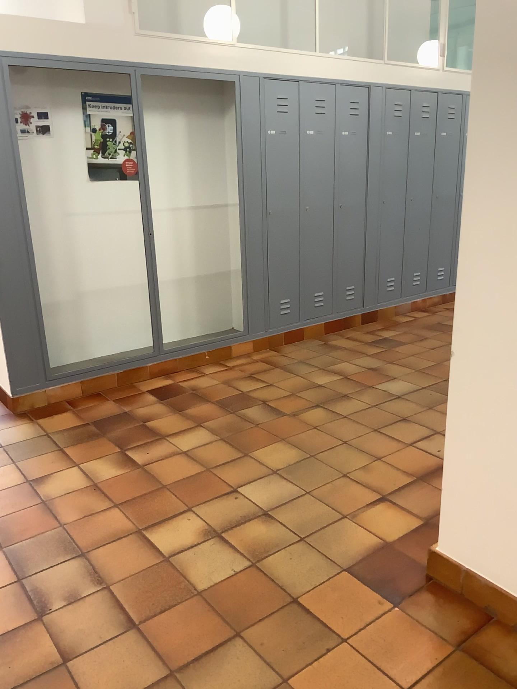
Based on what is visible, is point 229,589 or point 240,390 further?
point 240,390

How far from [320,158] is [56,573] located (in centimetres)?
388

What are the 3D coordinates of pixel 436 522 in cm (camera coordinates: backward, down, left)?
(-243, 79, -76)

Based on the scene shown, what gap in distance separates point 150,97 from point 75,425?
244cm

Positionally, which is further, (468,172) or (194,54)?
(194,54)

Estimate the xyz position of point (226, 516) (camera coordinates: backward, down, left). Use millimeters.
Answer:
(-2562, 806, 140)

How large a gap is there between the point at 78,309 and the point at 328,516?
8.61 feet

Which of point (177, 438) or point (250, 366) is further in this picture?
point (250, 366)

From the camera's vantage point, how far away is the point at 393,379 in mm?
4098

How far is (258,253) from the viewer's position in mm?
4738

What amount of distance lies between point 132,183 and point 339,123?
1.91 metres

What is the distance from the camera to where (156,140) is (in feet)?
14.2

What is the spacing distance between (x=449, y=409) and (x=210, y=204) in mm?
3350

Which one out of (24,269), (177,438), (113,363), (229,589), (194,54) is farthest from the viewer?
(113,363)

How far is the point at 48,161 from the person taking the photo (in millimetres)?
3938

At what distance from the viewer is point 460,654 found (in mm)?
1804

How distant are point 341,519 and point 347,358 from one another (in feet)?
7.18

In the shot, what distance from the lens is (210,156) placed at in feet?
15.4

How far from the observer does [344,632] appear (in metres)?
1.90

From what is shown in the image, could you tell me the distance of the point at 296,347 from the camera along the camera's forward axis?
488 centimetres

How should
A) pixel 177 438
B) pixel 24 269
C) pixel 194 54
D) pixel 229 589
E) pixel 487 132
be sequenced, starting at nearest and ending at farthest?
pixel 487 132
pixel 229 589
pixel 177 438
pixel 24 269
pixel 194 54

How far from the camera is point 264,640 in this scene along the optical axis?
6.15ft

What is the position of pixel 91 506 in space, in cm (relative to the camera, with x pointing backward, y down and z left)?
(-267, 79, 77)
